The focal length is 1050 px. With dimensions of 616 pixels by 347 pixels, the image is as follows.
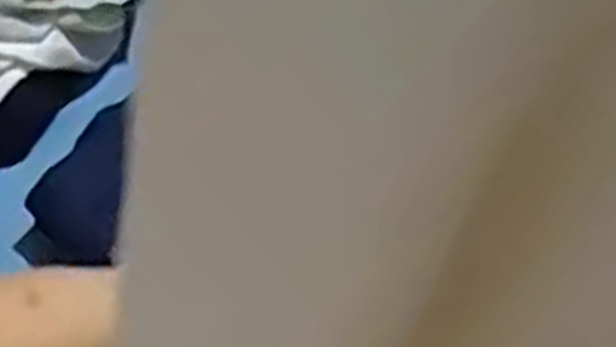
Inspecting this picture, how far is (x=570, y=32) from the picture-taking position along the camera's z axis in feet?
0.442

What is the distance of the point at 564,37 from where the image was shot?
0.443ft

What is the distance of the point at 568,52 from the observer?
5.37 inches

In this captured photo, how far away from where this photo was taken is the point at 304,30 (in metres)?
0.133

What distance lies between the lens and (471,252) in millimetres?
153

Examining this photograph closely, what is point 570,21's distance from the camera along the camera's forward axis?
0.439ft

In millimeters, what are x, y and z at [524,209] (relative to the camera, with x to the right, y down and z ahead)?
(30, 5, 149)

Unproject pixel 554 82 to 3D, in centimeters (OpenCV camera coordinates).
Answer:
(3.2, -1.2, 13.9)

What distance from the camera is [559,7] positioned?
0.133 metres

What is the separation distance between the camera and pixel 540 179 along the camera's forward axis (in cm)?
14.7

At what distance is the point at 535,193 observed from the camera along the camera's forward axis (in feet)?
0.485

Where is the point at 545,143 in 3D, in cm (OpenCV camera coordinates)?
(3.2, -0.4, 14.3)
